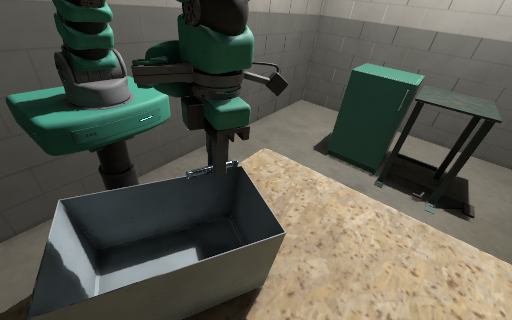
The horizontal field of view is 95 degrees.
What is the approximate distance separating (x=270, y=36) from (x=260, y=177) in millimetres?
2389

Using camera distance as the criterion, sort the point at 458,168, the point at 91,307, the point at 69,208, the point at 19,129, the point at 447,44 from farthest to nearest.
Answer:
the point at 447,44 > the point at 458,168 > the point at 19,129 > the point at 69,208 > the point at 91,307

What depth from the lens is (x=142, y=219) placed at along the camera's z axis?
1.449ft

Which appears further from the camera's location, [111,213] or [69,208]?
[111,213]

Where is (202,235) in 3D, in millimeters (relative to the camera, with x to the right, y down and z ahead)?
(-111, 157, 490)

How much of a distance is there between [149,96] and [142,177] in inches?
54.76

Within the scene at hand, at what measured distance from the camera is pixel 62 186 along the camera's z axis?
1.527 metres

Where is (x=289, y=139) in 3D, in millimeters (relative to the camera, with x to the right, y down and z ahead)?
(394, -241, 2770)

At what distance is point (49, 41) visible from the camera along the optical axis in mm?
1193

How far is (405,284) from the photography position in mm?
450

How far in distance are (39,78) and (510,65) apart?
3917 mm

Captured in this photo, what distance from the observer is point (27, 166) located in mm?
1335

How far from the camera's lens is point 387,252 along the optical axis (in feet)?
1.659

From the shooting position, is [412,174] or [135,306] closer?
[135,306]

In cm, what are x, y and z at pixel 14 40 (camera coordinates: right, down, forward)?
(-112.5, -55.6, 109.7)

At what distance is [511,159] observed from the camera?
2.667m

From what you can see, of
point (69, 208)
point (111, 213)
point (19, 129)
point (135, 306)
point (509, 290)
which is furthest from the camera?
point (19, 129)

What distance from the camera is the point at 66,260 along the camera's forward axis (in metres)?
0.328

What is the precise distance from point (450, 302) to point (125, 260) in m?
0.598

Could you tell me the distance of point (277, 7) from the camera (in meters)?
2.488

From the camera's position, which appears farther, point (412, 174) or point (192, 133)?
point (412, 174)

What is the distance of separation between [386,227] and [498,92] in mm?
3126

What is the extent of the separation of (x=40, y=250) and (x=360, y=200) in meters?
1.755
